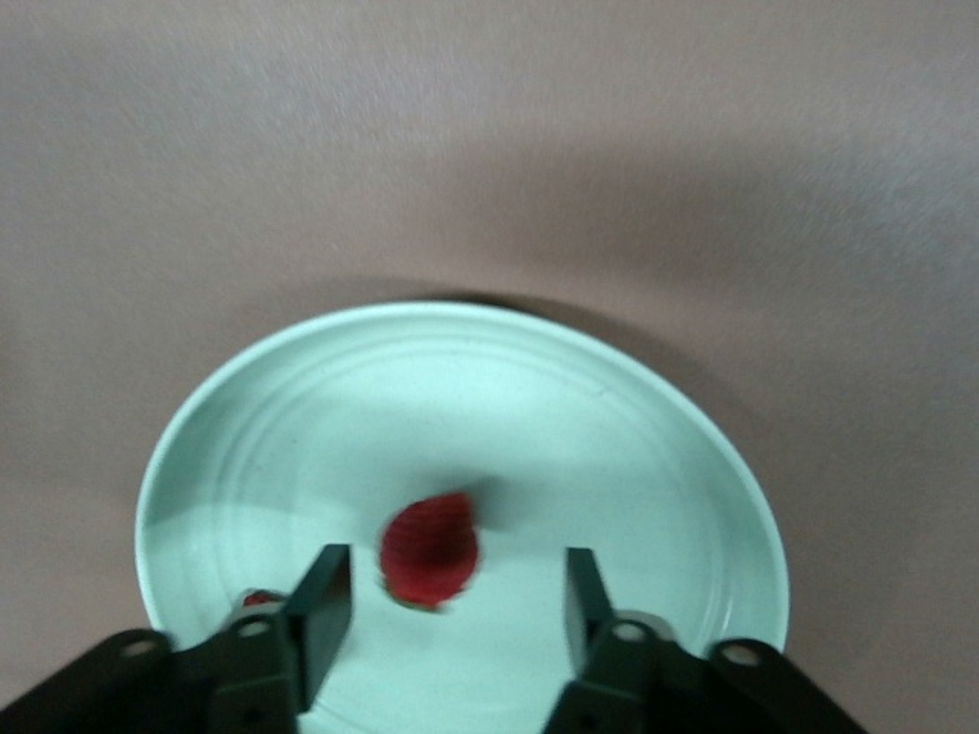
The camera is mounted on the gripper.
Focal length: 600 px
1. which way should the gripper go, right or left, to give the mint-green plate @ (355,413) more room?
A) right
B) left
A) right
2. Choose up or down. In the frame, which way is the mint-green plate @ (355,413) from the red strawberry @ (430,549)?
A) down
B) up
B) up
